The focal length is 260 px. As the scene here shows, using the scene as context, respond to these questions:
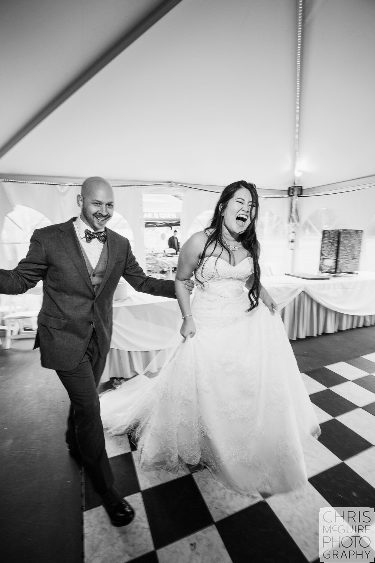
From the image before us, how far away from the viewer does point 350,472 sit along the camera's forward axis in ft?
5.70

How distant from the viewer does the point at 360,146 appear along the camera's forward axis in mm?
3934

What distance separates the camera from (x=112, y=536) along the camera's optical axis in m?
1.36

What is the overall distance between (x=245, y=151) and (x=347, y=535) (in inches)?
179

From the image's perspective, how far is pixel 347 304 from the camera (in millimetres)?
4266

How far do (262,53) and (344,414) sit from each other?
11.8 ft

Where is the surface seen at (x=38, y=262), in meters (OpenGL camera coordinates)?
(-0.77, 0.10, -1.35)

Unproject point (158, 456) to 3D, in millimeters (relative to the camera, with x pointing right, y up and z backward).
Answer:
(-190, -1162, -1728)

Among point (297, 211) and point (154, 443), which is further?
point (297, 211)

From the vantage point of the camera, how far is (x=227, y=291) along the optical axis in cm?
181

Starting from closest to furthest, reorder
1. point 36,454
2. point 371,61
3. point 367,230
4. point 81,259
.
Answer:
point 81,259 → point 36,454 → point 371,61 → point 367,230

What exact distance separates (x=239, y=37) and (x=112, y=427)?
3.65m

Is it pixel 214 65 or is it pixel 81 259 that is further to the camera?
pixel 214 65

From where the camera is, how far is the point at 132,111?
3.20m

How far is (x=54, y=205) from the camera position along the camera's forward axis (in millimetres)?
4477

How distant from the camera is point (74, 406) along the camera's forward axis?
1.33 meters

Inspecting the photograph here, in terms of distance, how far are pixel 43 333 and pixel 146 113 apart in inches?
121

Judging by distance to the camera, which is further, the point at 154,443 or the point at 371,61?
the point at 371,61

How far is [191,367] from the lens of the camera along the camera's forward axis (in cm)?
161

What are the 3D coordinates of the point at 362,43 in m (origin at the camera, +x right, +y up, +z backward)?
(1.65, 2.25, -2.47)

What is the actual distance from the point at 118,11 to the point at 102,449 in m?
2.86

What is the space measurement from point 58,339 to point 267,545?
1473 millimetres

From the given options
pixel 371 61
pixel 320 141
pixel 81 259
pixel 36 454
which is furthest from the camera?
pixel 320 141
